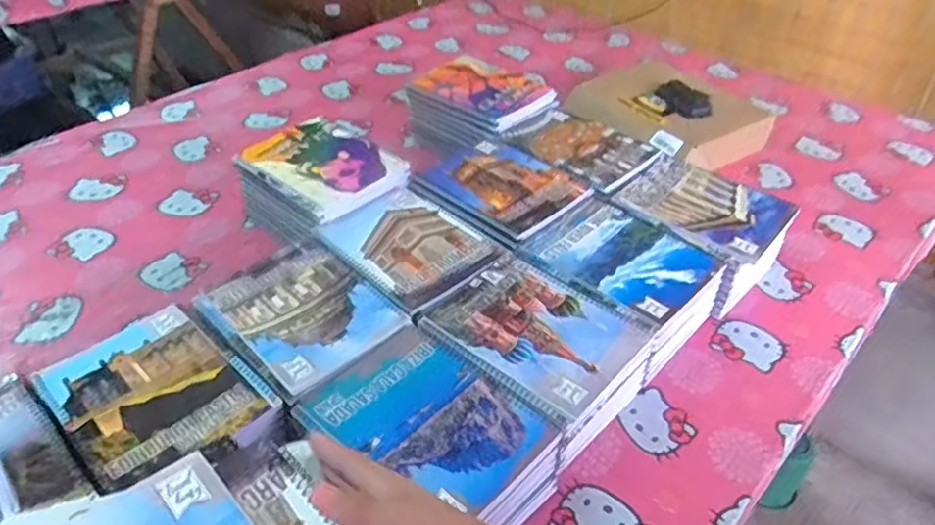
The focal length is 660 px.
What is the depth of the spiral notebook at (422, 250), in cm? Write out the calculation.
Edges: (318, 232), (502, 252)
Actual size ≈ 22.3 cm
Size in the image = √((502 - 318)² + (252 - 232)²) = 185 px
Depth = focal length × actual size / size in the image = 660 × 22.3 / 185 = 79.6 cm
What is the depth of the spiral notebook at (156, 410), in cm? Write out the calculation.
Edges: (71, 446), (241, 359)
Actual size ≈ 18.1 cm
Size in the image = √((241 - 71)² + (446 - 359)²) = 191 px
Depth = focal length × actual size / size in the image = 660 × 18.1 / 191 = 62.5 cm
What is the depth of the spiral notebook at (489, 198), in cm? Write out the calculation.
Edges: (411, 182), (589, 192)
Actual size ≈ 24.1 cm
Size in the image = √((589 - 411)² + (192 - 182)²) = 178 px
Depth = focal length × actual size / size in the image = 660 × 24.1 / 178 = 89.4 cm
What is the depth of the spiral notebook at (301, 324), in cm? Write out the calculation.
Edges: (193, 301), (408, 323)
Actual size ≈ 23.3 cm
Size in the image = √((408 - 193)² + (323 - 301)²) = 216 px
Depth = focal length × actual size / size in the image = 660 × 23.3 / 216 = 71.2 cm
